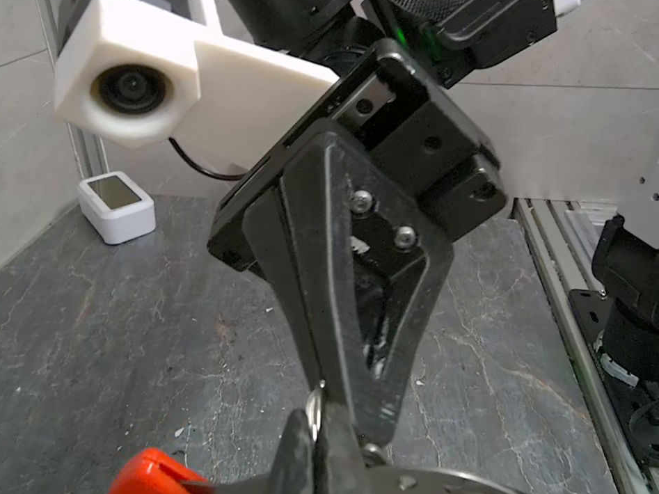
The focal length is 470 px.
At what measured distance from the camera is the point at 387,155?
16.2 cm

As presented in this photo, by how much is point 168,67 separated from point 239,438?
37.9cm

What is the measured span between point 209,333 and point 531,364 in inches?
13.34

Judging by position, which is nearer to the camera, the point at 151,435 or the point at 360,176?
the point at 360,176

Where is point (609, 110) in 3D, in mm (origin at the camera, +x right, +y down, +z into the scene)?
(403, -186, 664)

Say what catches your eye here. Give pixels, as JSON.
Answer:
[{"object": "small silver ring", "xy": [314, 408]}]

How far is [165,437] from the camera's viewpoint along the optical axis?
439mm

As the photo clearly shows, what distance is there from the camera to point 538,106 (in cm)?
67.3

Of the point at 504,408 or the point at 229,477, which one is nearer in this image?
the point at 229,477

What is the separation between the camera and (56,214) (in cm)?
75.1

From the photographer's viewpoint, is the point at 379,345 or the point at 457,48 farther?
the point at 457,48

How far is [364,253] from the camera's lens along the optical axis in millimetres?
164

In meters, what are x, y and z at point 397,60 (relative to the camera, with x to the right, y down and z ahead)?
(0.022, -0.057, 0.146)

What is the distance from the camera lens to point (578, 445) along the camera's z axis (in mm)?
431

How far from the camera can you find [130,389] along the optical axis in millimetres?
479

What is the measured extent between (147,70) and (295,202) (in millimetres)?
55

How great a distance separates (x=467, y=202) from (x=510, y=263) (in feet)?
1.632

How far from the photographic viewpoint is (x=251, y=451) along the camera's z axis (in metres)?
0.429
